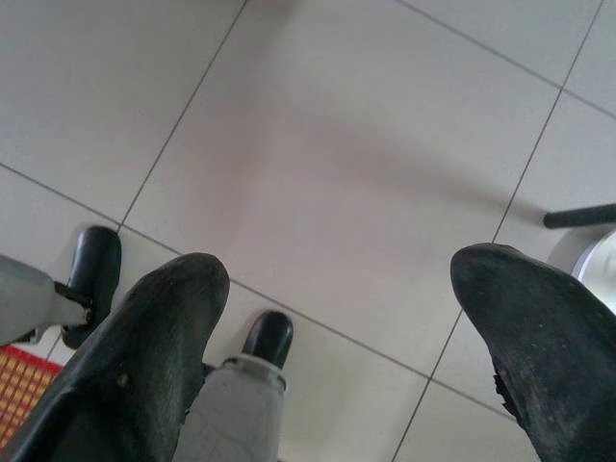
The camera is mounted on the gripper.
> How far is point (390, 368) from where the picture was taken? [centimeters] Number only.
65.3
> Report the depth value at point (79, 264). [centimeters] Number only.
60.7
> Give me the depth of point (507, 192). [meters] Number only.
0.683
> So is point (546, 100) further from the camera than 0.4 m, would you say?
yes
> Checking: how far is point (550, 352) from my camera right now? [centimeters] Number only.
6.7
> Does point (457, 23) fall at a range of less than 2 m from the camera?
yes
